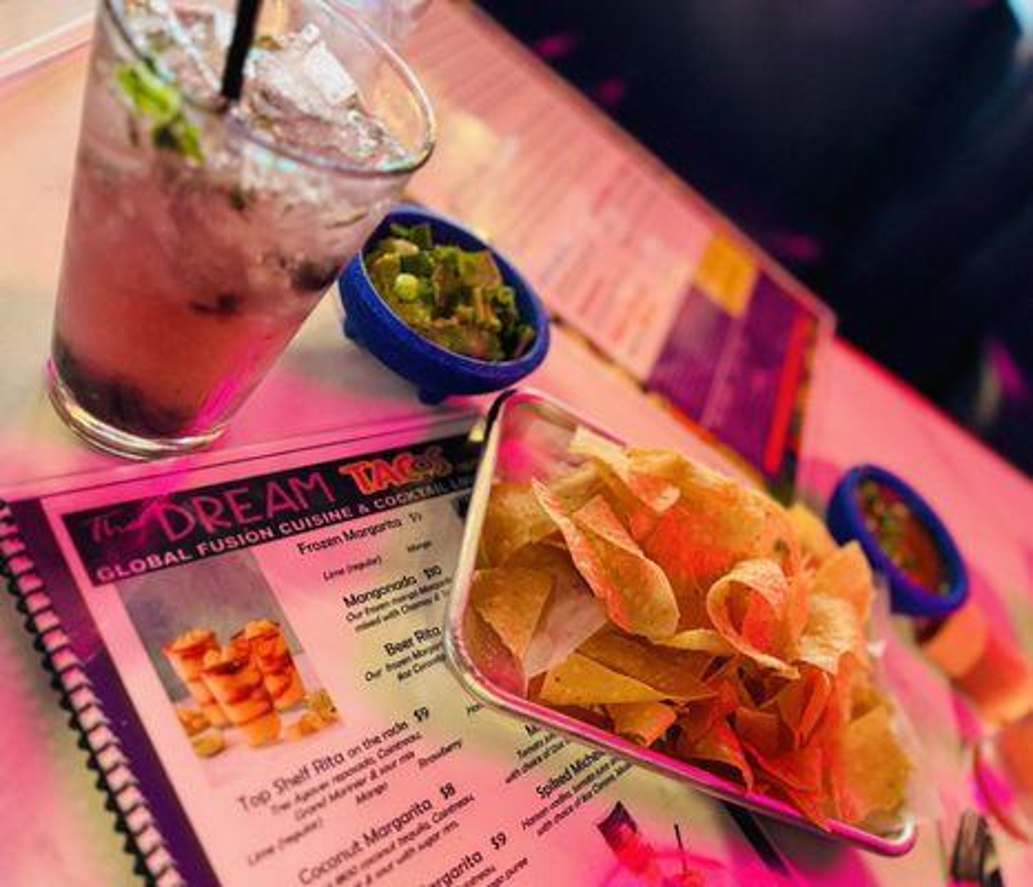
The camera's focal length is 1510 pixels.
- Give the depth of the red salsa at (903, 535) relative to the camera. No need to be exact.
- about 33 inches
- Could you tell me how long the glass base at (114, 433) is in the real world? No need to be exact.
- about 2 inches
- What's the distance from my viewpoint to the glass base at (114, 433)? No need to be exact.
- about 21 inches
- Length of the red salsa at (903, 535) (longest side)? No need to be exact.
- about 3 inches
